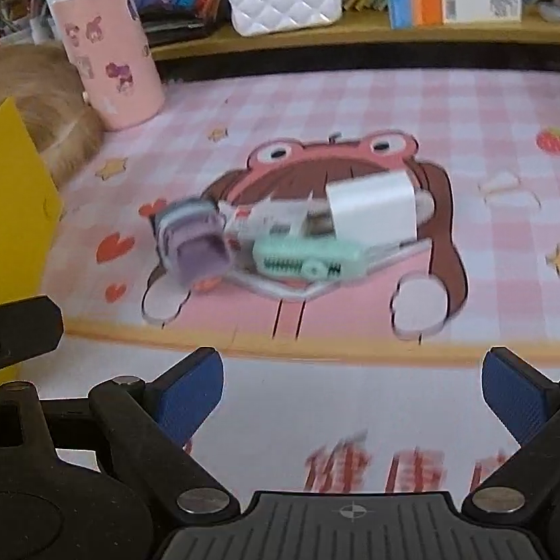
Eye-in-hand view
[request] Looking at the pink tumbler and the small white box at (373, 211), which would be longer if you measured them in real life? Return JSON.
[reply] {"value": "pink tumbler"}
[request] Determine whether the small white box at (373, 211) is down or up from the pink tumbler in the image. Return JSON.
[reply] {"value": "down"}
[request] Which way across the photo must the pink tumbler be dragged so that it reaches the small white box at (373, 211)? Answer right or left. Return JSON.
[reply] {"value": "right"}
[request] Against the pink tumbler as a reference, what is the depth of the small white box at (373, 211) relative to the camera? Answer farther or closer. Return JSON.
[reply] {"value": "closer"}
